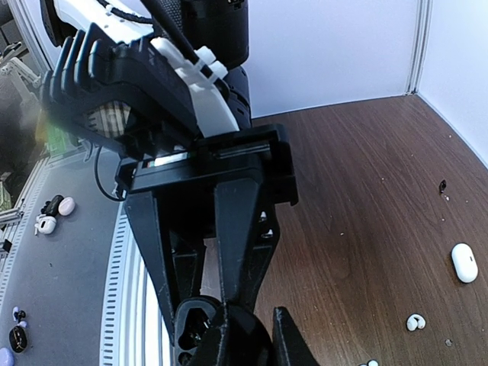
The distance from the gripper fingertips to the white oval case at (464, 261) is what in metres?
Approximately 0.400 m.
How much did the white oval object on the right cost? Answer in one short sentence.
The photo doesn't show what it cost, so I can't tell.
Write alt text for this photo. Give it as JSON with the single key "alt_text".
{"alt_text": "A black robotic gripper above a dark brown wood-look surface, with a few small objects scattered on the surface and on a grey area to the left."}
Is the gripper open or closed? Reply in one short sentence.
The gripper looks closed or nearly closed, with its jaws around a dark, rounded object.
